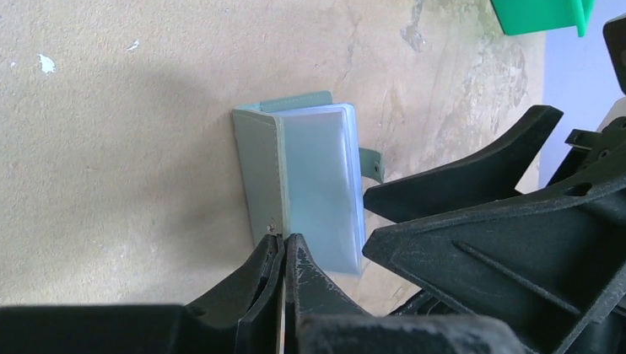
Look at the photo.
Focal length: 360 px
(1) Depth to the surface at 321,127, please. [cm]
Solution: About 19.1 centimeters.
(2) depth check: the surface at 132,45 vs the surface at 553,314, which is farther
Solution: The surface at 132,45.
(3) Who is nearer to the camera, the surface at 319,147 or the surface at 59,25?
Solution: The surface at 59,25.
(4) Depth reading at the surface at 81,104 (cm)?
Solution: About 15.6 centimeters.
